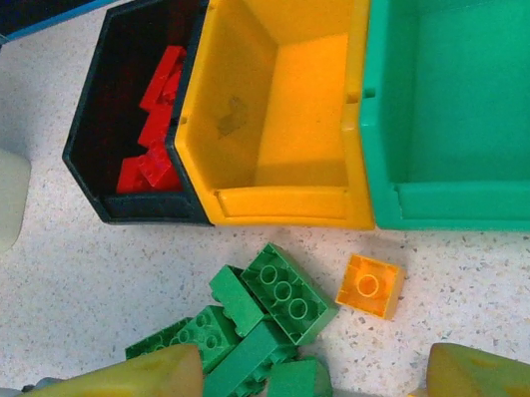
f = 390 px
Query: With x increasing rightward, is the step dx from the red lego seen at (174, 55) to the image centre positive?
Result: Yes.
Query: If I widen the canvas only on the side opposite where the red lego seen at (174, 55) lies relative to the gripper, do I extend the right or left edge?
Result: Right.
